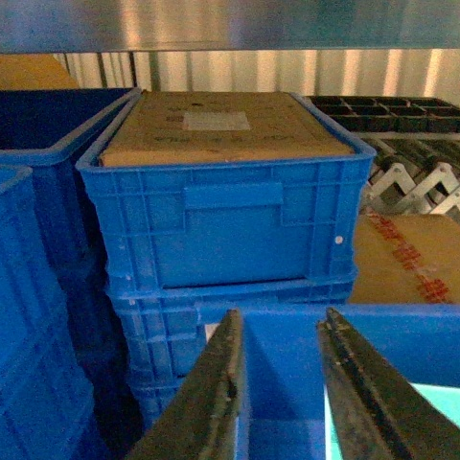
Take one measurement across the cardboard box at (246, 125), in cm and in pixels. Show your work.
Actual size ≈ 29.3 cm
Edges: (119, 129), (319, 124)
Size in the image = √((319 - 119)² + (129 - 124)²) = 200 px
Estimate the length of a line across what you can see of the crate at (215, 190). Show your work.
Actual size ≈ 30.6 cm
Edges: (91, 197), (364, 182)
Size in the image = √((364 - 91)² + (197 - 182)²) = 273 px
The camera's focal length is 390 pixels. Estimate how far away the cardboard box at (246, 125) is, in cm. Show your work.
Depth = focal length × actual size / size in the image = 390 × 29.3 / 200 = 57.1 cm
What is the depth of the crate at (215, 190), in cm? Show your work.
Depth = focal length × actual size / size in the image = 390 × 30.6 / 273 = 43.7 cm
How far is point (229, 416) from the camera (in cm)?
7.5
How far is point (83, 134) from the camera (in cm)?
50.0
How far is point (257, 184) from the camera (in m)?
0.421
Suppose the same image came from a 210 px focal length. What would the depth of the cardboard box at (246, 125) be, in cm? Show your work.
Depth = focal length × actual size / size in the image = 210 × 29.3 / 200 = 30.8 cm
